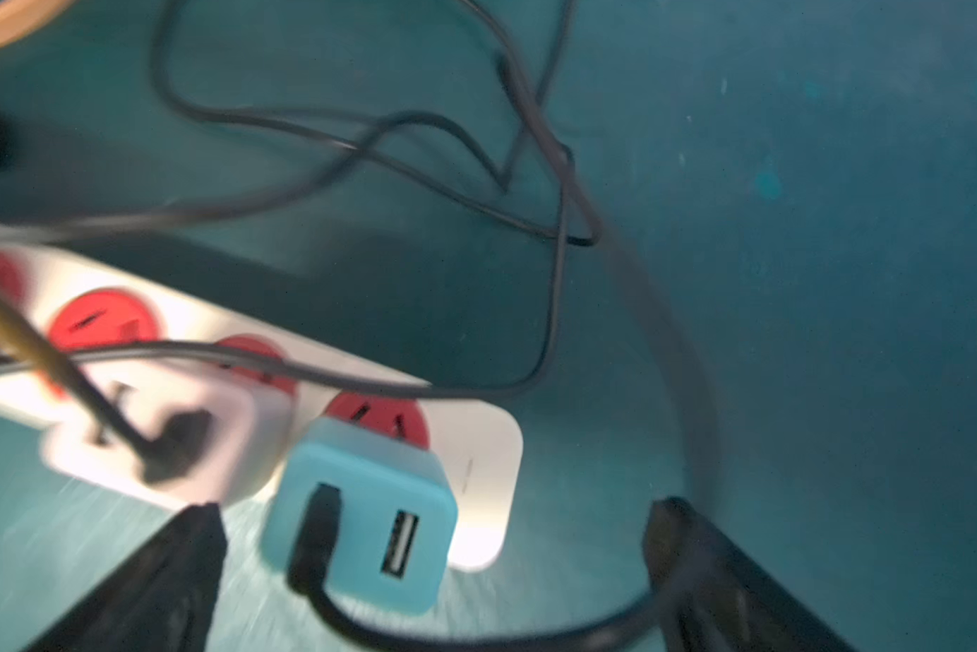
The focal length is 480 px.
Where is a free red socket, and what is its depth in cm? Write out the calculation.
Position in the image: (391, 418)
Edges: (336, 396), (427, 428)
Size in pixels = √((427 - 336)² + (428 - 396)²) = 96 px
True size ≈ 3.1 cm
Distance from the camera = focal length × true size / size in pixels = 480 × 3.1 / 96 = 15.5 cm
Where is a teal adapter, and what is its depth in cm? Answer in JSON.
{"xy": [401, 512], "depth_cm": 11.3}
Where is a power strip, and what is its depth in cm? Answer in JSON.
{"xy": [80, 300], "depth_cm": 14.8}
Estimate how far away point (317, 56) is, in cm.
20.0
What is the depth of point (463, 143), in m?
0.200
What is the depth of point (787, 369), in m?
0.199
